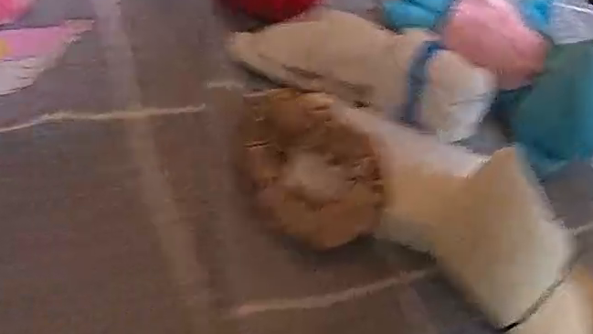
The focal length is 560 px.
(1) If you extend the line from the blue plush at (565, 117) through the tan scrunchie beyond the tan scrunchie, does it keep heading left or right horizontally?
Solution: Left.
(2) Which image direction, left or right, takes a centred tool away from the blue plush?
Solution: Left.
